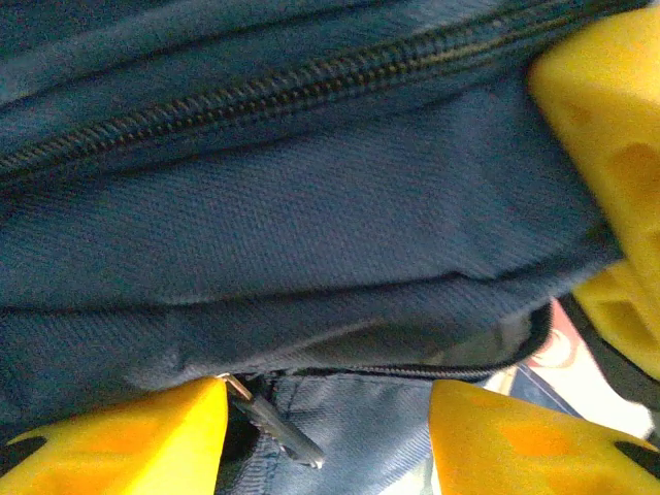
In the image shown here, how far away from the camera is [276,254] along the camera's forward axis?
6.1 centimetres

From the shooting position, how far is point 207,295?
0.063 m

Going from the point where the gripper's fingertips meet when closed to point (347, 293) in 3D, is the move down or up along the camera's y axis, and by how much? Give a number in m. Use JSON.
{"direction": "up", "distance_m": 0.027}

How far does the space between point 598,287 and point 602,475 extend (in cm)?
3.1

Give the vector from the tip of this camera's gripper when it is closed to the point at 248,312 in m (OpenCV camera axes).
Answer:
(-0.013, -0.024, -0.027)

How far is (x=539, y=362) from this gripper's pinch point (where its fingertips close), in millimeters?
359

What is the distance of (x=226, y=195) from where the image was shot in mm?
61

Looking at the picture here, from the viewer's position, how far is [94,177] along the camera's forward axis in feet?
0.208

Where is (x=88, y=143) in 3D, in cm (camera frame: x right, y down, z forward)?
(-3.5, -1.6, 6.0)

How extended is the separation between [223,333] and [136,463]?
0.072 feet

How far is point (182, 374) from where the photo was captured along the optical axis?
68mm

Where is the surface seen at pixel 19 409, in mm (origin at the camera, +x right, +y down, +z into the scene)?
(-51, 27, 67)

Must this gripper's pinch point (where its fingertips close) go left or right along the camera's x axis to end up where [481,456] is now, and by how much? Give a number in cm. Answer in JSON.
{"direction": "right", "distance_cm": 2.4}

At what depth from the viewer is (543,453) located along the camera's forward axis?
0.232 feet

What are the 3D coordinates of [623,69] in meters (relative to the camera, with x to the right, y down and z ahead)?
(0.040, -0.024, 0.054)

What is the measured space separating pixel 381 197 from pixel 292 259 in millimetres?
16

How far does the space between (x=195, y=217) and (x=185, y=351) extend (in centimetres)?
2.2

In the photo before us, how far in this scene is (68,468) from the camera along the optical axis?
0.192 feet

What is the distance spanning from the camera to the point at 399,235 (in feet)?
0.202

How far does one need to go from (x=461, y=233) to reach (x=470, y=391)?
38mm

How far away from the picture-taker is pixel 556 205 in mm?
62

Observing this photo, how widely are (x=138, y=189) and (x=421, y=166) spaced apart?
43 mm
